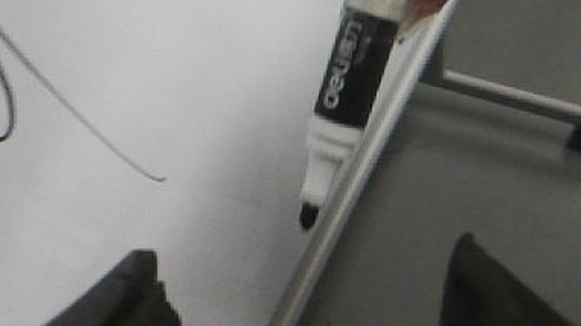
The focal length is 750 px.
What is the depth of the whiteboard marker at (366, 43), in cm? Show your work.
True span ≈ 1.4 cm
Endpoints: (337, 33), (390, 52)
Span in pixels = sqrt((390 - 337)^2 + (52 - 33)^2) = 56 px
Distance = focal length * true span / span in pixels = 750 * 1.4 / 56 = 18.8 cm
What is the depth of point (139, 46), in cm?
38.6
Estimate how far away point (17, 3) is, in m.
0.34
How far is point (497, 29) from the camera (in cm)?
142.3
